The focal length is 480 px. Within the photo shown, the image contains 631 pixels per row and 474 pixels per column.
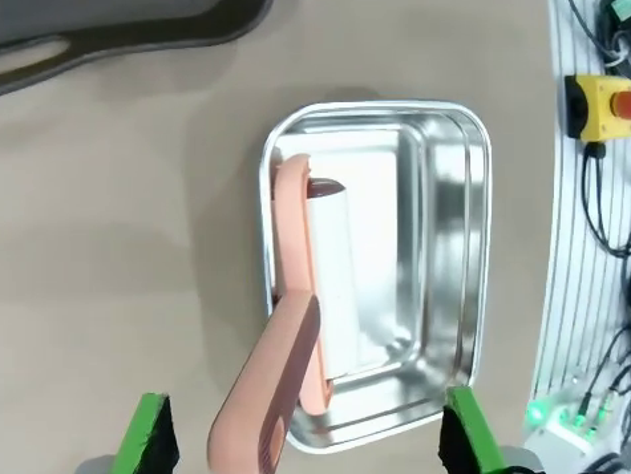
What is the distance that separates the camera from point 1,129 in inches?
8.24

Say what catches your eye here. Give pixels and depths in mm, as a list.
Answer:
- cleaning roller (335, 275): 242 mm

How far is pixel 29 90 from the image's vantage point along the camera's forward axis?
0.693 feet

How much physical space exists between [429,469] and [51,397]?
301 mm

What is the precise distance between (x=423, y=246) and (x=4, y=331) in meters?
0.260

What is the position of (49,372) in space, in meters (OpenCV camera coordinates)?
(-0.154, 0.077, 0.242)

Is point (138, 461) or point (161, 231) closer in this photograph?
point (138, 461)

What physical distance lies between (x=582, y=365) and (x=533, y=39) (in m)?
0.544

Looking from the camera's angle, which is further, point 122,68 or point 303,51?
point 303,51

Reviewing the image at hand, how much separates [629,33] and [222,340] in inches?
24.35

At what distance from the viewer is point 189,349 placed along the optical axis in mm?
271

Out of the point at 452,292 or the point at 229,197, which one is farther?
the point at 452,292

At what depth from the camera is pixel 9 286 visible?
8.88 inches

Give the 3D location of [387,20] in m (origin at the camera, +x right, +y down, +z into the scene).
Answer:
(0.044, -0.132, 0.271)

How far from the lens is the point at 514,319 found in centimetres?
36.0

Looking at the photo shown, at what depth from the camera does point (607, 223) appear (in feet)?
1.971

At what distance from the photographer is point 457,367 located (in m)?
0.289

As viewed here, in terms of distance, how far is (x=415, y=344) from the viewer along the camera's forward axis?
320 millimetres
